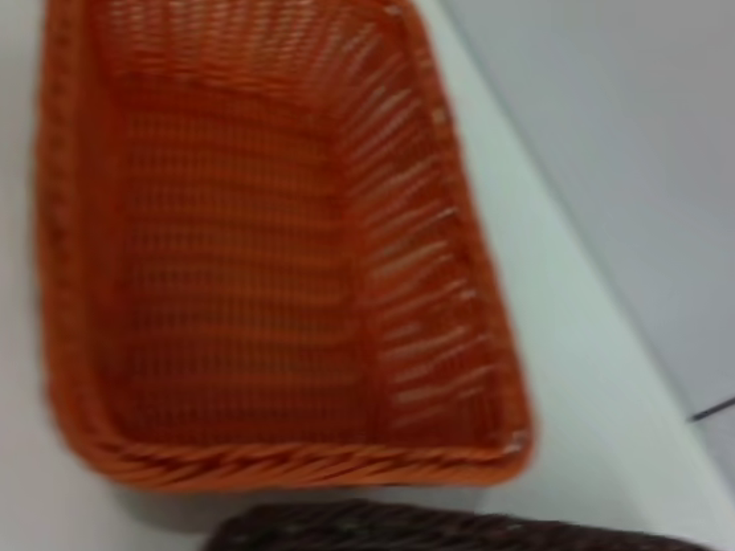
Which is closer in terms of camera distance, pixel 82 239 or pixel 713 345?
pixel 82 239

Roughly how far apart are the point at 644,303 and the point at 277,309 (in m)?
0.271

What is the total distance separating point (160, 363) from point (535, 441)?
6.83 inches

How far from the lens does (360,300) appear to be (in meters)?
0.438

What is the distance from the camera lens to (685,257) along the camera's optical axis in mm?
517

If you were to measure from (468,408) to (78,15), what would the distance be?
0.246m

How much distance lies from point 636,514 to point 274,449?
0.896 feet

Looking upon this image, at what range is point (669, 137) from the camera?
50.7 centimetres

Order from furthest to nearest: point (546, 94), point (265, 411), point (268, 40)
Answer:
point (546, 94) → point (268, 40) → point (265, 411)

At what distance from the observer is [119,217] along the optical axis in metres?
0.398

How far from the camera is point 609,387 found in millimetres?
511

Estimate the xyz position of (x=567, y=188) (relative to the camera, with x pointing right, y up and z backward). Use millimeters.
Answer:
(144, 62, -575)

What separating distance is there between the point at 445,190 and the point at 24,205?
0.207m

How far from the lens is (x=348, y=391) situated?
1.355ft

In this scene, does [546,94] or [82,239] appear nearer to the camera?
[82,239]

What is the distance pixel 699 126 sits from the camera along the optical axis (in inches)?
19.23

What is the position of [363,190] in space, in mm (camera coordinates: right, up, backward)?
(-2, 49, -461)

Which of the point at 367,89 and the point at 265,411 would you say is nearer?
the point at 265,411

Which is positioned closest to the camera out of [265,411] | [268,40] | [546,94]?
[265,411]

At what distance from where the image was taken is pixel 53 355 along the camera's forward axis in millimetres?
278

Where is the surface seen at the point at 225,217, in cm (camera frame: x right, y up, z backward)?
(-7.5, 3.1, -42.7)

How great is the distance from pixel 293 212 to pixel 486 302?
13.0cm

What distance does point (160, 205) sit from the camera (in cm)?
41.4
